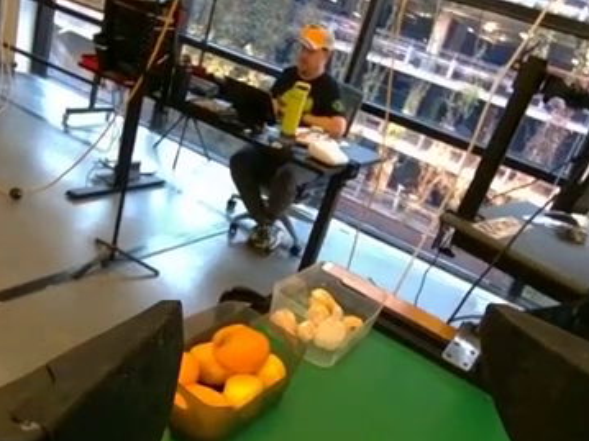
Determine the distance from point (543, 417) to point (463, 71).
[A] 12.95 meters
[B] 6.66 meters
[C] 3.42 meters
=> [C]
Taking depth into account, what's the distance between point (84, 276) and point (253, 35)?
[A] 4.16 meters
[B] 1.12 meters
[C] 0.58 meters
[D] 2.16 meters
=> [D]
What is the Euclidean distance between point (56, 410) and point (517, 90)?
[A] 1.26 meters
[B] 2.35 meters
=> [A]
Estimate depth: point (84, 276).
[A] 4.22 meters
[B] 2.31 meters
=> [B]
